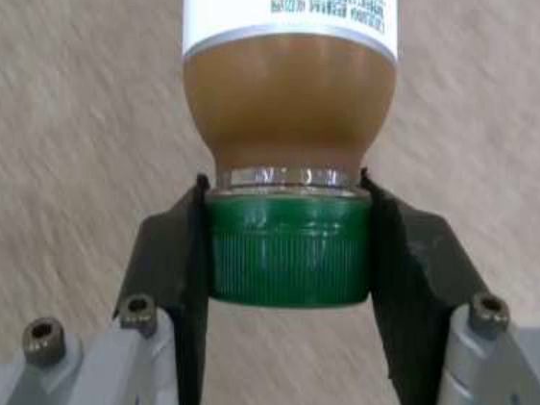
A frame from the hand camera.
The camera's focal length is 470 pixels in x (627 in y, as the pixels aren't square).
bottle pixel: (290, 14)
